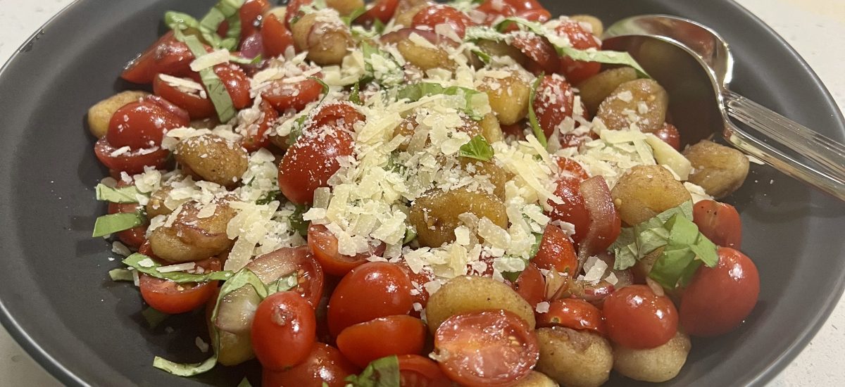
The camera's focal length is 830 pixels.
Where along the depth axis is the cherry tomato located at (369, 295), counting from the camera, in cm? About 22.7cm.
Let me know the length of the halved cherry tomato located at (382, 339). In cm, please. About 2.4cm.
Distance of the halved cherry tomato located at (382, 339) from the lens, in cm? About 21.8cm.
